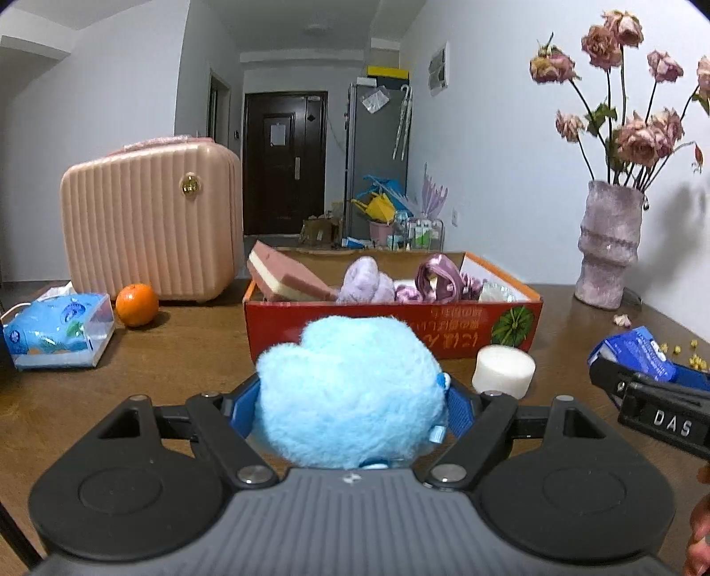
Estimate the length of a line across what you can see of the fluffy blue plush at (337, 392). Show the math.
Physical size ≈ 7.3 cm
Endpoints: (259, 392), (445, 392)
Size in the image = 445 − 259 = 186 px
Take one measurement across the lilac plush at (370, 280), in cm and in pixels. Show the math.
Physical size ≈ 5.8 cm
Endpoints: (343, 280), (392, 280)
Size in the image = 392 − 343 = 49 px
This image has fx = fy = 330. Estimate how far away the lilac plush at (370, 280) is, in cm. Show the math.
Depth = focal length × physical size / size in the image = 330 × 5.8 / 49 = 39.1 cm
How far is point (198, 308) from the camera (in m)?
0.458
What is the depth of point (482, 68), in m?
1.313
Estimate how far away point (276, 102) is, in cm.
407.3
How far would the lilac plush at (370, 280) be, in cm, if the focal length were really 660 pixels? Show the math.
Depth = focal length × physical size / size in the image = 660 × 5.8 / 49 = 78.1 cm
